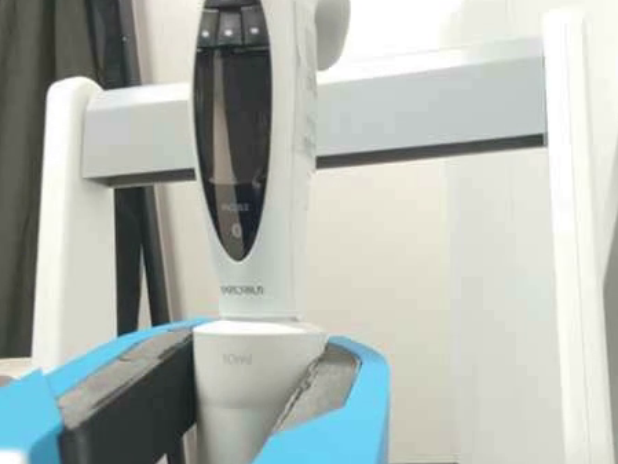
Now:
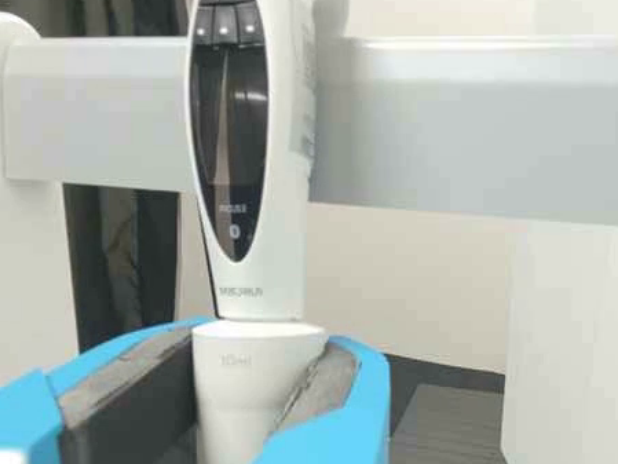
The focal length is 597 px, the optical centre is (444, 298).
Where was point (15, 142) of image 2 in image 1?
[92, 152]
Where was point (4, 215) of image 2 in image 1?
[78, 203]
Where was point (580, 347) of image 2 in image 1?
[507, 332]
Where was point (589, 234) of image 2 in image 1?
[501, 243]
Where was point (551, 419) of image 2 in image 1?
[495, 413]
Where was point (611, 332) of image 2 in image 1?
[526, 302]
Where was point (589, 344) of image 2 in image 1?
[514, 324]
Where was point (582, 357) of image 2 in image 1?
[510, 338]
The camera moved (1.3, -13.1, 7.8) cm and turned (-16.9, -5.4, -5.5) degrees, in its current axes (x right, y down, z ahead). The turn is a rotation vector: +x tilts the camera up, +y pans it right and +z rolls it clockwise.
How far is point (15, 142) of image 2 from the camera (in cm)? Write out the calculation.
Same point in image 1: (92, 152)
Lens distortion: too large to triangulate
Depth ≈ 22.7 cm
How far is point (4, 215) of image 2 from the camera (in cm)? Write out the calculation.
Same point in image 1: (78, 203)
Lens distortion: too large to triangulate
Depth ≈ 23.4 cm
